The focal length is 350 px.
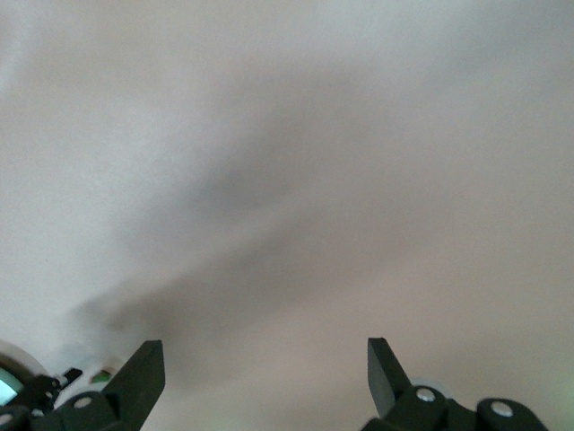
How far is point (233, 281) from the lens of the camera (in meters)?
0.471

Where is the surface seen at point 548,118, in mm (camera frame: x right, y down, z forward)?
(252, -95, 335)

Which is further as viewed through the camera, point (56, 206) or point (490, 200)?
point (56, 206)

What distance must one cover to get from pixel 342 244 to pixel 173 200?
213 mm

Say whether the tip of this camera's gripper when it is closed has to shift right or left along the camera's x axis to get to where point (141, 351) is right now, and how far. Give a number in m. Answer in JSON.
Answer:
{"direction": "left", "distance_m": 0.047}

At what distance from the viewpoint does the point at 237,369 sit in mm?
550

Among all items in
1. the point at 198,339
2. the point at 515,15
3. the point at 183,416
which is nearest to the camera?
the point at 515,15

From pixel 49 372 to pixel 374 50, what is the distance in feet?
2.341

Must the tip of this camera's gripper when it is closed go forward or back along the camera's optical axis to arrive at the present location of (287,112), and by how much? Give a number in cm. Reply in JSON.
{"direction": "forward", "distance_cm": 19.6}

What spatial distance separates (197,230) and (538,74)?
396 mm

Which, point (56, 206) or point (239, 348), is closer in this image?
point (56, 206)

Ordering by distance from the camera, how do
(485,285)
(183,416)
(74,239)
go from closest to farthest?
(485,285) → (74,239) → (183,416)

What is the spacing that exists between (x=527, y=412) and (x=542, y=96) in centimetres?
33.6

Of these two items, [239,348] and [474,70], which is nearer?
[474,70]

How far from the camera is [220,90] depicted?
0.358 meters

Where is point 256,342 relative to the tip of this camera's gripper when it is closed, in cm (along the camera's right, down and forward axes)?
(-3.9, 12.8, 35.5)

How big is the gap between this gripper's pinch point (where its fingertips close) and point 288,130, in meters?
0.255

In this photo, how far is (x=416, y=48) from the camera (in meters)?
0.319

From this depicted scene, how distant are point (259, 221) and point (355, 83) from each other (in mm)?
190

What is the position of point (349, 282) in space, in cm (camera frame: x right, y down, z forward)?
(7.8, 8.5, 45.2)

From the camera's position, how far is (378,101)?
34.5 cm

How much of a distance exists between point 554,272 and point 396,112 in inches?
10.93

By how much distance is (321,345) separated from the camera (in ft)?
1.668

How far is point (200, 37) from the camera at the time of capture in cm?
33.6

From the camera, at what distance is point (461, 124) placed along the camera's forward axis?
345 millimetres

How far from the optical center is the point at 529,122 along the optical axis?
1.108 feet

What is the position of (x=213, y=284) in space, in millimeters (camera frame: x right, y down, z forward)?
(-105, 92, 477)
